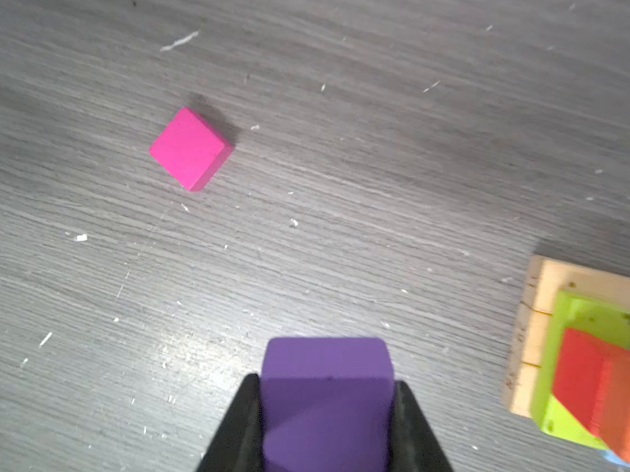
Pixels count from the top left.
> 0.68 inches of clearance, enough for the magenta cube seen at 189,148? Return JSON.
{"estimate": false}
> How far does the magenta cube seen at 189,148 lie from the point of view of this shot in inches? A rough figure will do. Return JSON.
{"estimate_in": 8}
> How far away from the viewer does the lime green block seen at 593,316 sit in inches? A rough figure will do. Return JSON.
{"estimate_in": 7}
